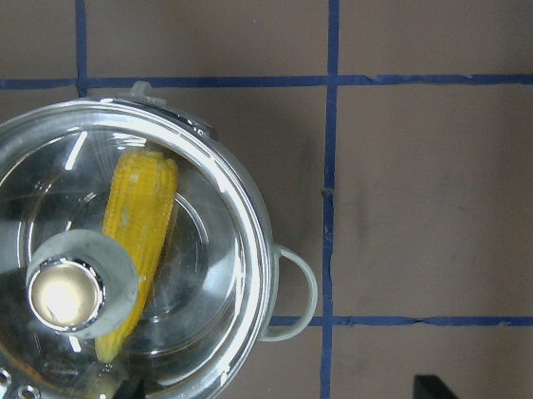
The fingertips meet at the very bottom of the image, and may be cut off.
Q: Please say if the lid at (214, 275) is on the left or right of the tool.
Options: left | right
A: left
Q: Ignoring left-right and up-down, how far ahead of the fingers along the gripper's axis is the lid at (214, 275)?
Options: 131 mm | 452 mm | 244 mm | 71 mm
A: 244 mm
